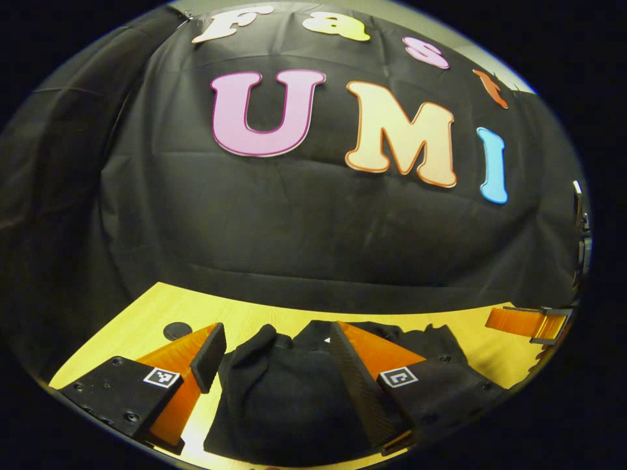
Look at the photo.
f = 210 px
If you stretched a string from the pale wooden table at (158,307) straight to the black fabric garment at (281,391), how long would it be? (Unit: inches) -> 10.7
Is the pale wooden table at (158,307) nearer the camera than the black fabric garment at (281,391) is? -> No
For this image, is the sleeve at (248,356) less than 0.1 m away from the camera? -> No
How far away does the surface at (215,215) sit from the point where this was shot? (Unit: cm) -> 47.4
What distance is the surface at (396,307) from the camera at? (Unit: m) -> 0.542
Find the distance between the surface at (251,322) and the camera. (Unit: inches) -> 12.2
